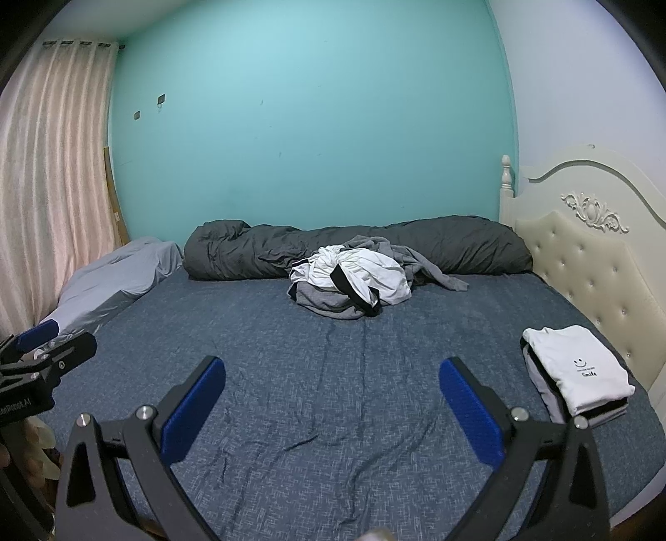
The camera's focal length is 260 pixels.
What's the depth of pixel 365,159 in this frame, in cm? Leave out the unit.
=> 125.5
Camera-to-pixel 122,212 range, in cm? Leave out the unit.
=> 150.4
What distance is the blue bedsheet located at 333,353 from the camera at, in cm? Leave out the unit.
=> 70.5
